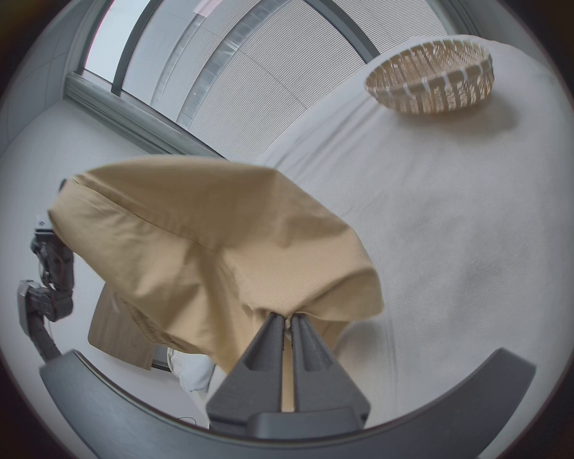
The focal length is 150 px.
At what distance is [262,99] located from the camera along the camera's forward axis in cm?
91.2

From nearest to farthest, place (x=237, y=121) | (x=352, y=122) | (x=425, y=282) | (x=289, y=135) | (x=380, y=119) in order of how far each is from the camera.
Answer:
(x=425, y=282) < (x=380, y=119) < (x=352, y=122) < (x=289, y=135) < (x=237, y=121)

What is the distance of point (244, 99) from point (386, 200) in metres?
1.255

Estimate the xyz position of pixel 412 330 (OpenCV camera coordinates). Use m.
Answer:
(0.116, 0.092, 0.101)

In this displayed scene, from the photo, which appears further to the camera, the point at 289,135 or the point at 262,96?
the point at 262,96

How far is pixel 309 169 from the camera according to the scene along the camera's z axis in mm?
392

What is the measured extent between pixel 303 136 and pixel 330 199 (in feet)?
1.471

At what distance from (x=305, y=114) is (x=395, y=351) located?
1.079 m

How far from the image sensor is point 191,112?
95.3 centimetres

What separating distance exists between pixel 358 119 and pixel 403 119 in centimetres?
14.5

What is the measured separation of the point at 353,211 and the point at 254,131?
3.977 ft

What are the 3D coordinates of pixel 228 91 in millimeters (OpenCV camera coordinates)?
(-428, -1017, 858)

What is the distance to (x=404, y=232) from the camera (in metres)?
0.151

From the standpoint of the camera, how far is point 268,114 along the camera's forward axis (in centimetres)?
99.3

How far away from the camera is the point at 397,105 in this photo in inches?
7.02

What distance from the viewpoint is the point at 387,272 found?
0.149 metres

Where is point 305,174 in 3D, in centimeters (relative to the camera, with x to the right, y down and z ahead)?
(5.1, -14.6, 39.3)

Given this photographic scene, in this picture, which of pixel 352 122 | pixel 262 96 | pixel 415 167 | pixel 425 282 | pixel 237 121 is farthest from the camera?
pixel 237 121

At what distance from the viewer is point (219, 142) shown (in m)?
1.168

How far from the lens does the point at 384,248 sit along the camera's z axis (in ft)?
0.535

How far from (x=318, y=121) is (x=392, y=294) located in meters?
0.661

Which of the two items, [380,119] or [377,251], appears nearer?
[377,251]

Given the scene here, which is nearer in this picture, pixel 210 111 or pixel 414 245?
pixel 414 245
